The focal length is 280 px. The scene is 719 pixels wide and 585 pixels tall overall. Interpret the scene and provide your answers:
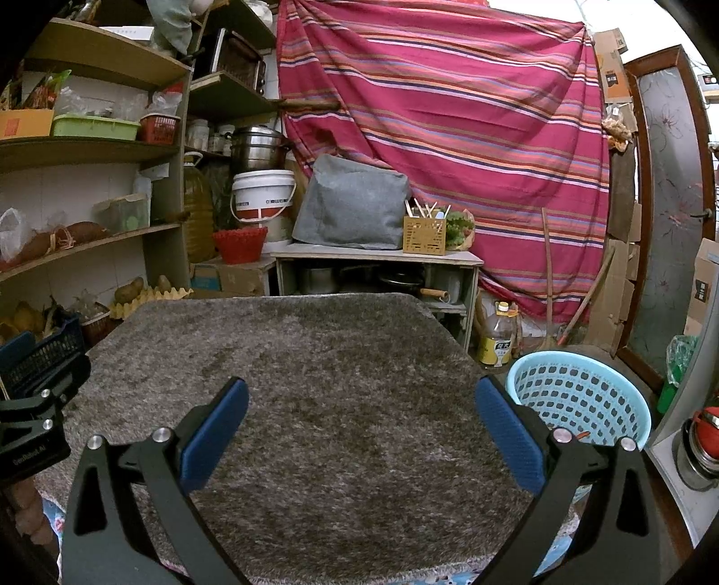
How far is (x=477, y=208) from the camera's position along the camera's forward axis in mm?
1222

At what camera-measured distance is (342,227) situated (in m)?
1.06

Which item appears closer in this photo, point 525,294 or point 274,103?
point 274,103

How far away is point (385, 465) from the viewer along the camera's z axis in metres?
0.22

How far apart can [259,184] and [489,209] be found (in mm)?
1080

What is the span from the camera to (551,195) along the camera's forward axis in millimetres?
1164

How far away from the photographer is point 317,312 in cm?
58.8

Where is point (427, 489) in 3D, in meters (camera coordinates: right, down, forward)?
(0.058, 0.169, 0.193)

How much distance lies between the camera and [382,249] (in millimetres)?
1034

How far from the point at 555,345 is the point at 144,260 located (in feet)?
6.81

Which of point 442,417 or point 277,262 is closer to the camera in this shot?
point 442,417

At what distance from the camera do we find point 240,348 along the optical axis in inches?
17.10

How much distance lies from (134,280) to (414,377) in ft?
3.60

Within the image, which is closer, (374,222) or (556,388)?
(556,388)

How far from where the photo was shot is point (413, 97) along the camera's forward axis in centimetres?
106.5

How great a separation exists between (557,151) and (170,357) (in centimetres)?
177.0

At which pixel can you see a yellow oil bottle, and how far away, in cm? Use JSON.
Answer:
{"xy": [495, 335], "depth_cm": 116.0}

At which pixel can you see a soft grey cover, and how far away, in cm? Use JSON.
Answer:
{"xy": [354, 208], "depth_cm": 101.2}

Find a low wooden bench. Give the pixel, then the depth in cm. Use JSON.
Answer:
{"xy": [378, 257], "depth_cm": 94.4}

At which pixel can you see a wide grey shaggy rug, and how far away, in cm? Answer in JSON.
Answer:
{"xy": [291, 383], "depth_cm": 35.1}

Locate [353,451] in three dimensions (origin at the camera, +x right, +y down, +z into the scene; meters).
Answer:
(-0.007, 0.153, 0.242)
